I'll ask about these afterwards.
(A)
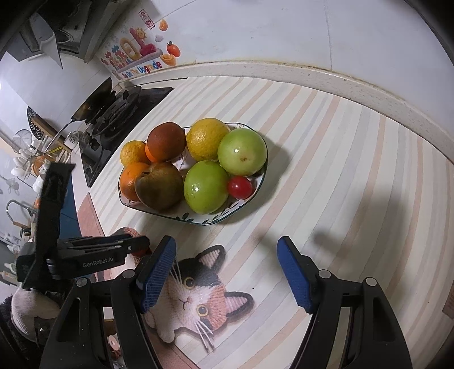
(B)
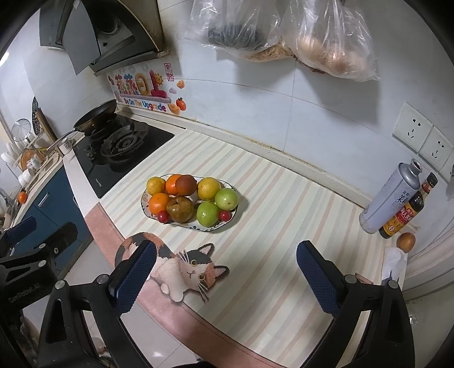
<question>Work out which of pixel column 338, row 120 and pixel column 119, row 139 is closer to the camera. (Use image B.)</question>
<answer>That would be pixel column 338, row 120.</answer>
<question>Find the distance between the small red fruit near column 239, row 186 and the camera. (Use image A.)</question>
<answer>Around 18.4 centimeters.</answer>
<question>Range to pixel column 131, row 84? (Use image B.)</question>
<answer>It's roughly 73.8 centimeters from the lens.</answer>
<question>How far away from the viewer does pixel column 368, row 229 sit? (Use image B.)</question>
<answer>Close to 36.4 centimeters.</answer>
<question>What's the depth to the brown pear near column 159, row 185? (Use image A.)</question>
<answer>I'd estimate 20.1 centimeters.</answer>
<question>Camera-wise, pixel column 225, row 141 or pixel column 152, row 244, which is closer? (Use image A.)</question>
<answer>Pixel column 225, row 141 is closer.</answer>
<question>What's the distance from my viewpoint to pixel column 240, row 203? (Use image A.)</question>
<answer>It's roughly 19.2 centimeters from the lens.</answer>
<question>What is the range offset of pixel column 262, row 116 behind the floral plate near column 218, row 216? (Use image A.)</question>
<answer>My estimate is 7.9 centimeters.</answer>
